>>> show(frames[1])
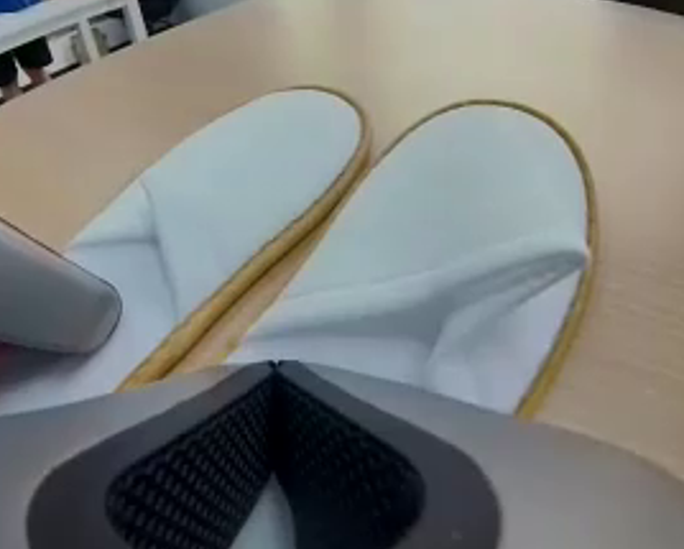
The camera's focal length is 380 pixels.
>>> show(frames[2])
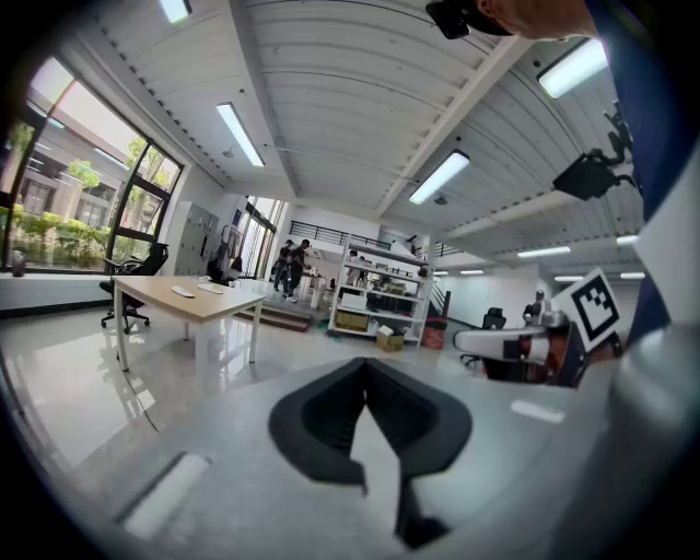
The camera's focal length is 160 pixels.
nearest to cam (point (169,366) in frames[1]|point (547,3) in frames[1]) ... Point (169,366) in frames[1].
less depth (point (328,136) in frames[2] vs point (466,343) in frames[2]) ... Point (466,343) in frames[2].
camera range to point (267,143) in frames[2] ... 1851 mm.
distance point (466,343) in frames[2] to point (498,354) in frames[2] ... 36 mm.
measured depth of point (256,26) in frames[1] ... 393 mm.
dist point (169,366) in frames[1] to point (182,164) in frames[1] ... 116 mm.
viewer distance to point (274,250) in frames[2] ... 5120 mm.
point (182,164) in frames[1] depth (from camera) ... 190 mm.
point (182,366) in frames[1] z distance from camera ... 125 mm.
